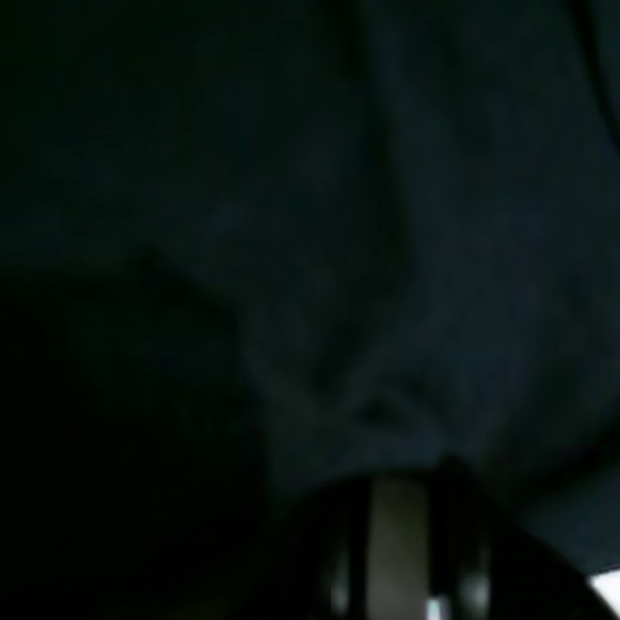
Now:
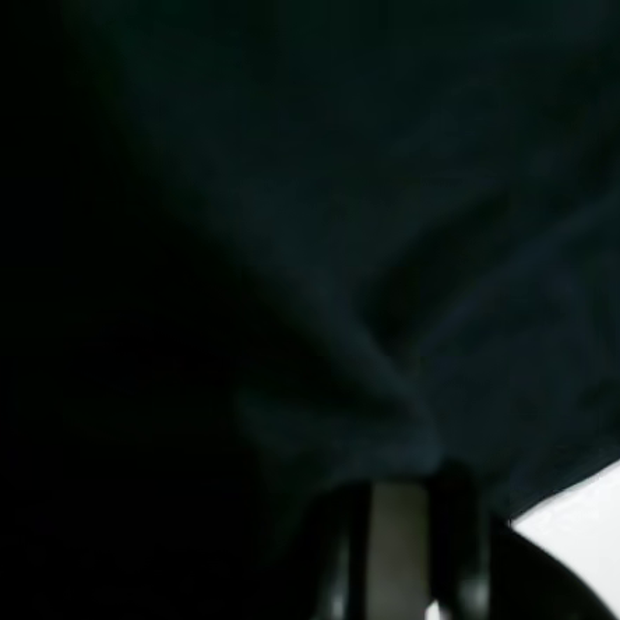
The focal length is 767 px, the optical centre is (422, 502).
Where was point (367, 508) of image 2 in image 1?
on the gripper
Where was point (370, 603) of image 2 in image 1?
on the gripper
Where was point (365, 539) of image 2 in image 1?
on the gripper
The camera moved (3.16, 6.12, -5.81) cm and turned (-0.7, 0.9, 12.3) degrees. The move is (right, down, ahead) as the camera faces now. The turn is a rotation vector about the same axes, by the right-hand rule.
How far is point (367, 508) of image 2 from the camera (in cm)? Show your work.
Match in image 1: it moves with the camera, so can't triangulate
Depth ≈ 9.9 cm
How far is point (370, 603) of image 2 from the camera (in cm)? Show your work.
Match in image 1: it moves with the camera, so can't triangulate
Depth ≈ 9.3 cm
